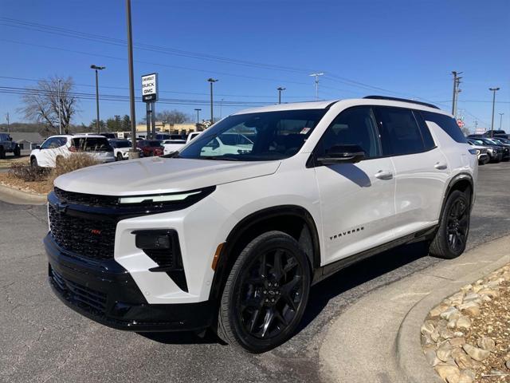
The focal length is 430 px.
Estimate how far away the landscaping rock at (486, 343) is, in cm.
303.9
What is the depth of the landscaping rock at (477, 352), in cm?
293.6
